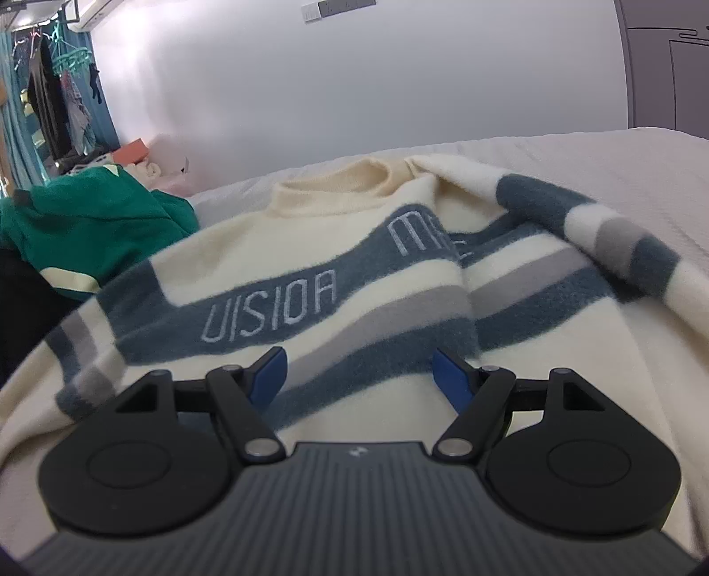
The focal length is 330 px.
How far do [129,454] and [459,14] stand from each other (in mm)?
1679

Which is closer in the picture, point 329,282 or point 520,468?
point 520,468

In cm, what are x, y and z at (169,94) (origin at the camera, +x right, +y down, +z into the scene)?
(-113.0, -108.0, 148.5)

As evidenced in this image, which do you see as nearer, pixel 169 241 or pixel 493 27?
pixel 169 241

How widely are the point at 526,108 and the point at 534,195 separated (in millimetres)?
1418

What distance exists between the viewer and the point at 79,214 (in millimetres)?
346

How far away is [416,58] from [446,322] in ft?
4.91

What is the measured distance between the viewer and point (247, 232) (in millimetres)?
429

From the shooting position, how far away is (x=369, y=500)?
0.05 meters

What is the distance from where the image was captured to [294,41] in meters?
1.28

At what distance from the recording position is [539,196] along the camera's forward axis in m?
0.24

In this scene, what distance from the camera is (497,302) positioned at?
20.9 cm

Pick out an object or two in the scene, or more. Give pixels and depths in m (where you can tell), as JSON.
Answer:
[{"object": "bed", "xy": [620, 169], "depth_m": 0.361}, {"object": "cream striped sweater", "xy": [355, 284]}]

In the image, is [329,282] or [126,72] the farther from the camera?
[126,72]

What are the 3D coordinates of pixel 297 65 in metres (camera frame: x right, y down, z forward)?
(-0.313, -1.032, 1.347)

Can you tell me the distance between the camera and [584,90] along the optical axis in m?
1.15

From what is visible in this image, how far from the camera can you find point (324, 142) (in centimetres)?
155.8
